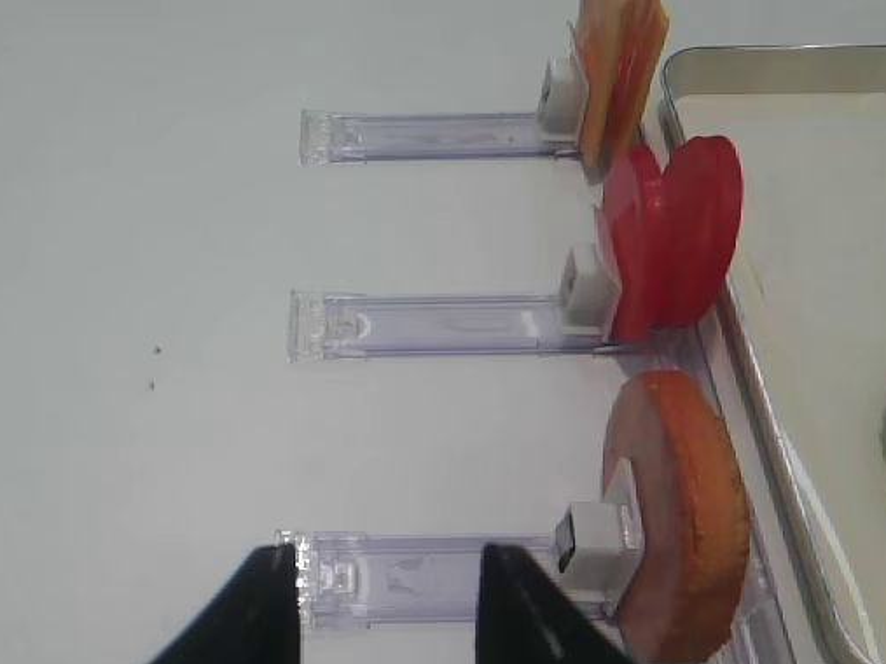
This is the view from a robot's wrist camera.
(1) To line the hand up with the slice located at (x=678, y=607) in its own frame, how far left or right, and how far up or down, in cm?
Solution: Go 8.6 cm right and 8.1 cm down.
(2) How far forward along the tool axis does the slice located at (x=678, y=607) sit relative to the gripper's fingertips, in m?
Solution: Approximately 0.104 m.
